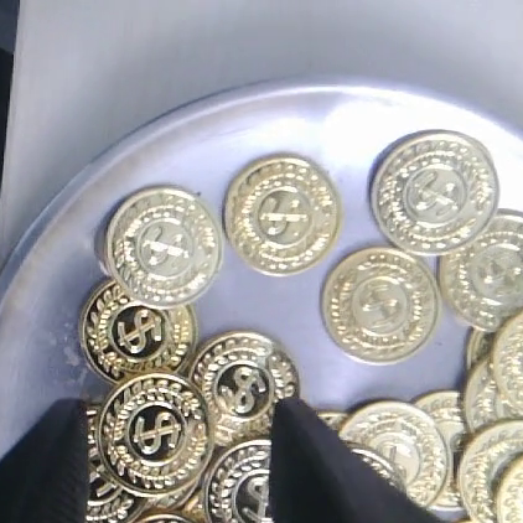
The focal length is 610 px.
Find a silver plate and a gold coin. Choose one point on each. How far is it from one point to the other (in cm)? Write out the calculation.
Silver plate: pixel (25, 364), depth ≈ 17.3 cm
Gold coin: pixel (381, 303), depth ≈ 18.0 cm
Difference in the image plane ≈ 10.4 cm
Depth difference = 18.0 − 17.3 = 0.7 cm
Distance = √(difference in the image plane² + depth difference²) = √(10.4² + 0.7²) = 10.4 cm
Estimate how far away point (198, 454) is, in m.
0.175
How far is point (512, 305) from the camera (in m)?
0.178
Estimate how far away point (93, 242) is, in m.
0.175
